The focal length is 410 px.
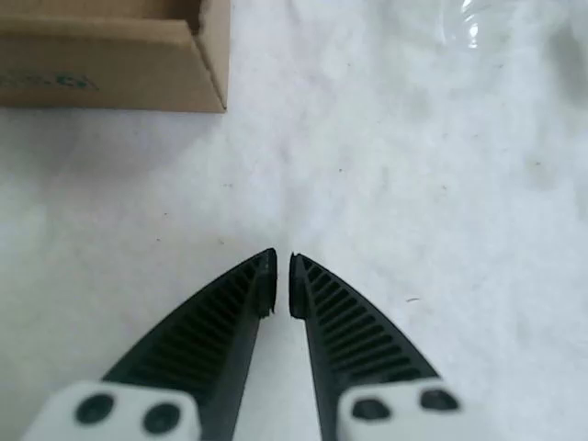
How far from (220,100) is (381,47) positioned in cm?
6.6

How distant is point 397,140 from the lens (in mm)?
157

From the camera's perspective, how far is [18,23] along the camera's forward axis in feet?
0.29

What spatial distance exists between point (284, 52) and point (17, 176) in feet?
0.34

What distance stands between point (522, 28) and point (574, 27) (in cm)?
2.1

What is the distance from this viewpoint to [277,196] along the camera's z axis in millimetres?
152

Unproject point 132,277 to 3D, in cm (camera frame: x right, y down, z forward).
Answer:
(-6.0, 2.0, 14.6)

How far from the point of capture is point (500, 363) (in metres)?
0.15

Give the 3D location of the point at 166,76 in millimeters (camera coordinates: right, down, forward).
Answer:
(-37, -40, 114)

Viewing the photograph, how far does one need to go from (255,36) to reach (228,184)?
0.185 ft

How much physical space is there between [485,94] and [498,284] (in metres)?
0.07

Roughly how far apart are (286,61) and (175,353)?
112 mm

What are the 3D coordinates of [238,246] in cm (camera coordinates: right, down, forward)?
(-2.3, 0.9, 15.0)

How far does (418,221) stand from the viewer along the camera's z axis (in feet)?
0.51

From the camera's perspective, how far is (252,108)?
153mm

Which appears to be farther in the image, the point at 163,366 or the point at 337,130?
the point at 337,130

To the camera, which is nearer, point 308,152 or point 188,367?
point 188,367

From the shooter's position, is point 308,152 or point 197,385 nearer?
point 197,385

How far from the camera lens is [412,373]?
0.09m

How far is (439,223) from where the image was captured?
156 mm

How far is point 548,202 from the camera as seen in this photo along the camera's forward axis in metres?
0.16
